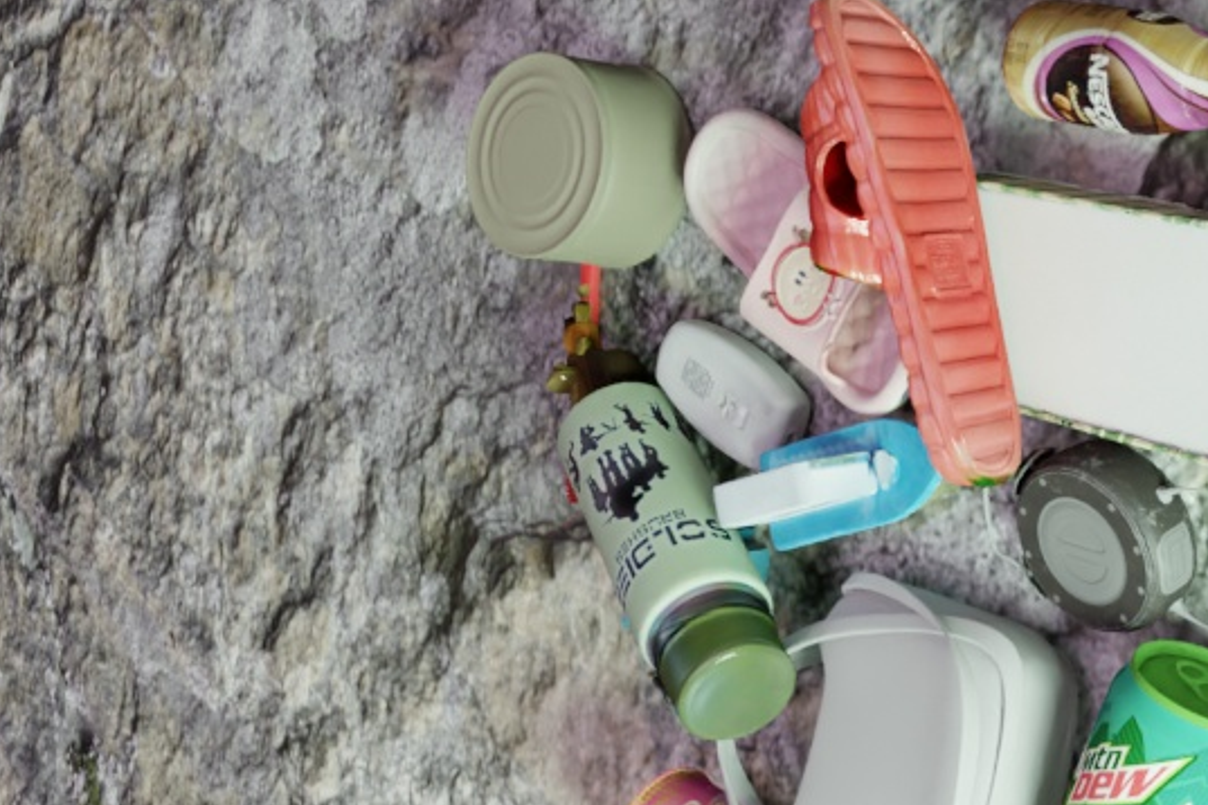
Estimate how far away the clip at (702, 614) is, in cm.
122.1
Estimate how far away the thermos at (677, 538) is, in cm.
114.8
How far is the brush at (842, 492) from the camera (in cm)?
109.9
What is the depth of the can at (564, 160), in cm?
125.2
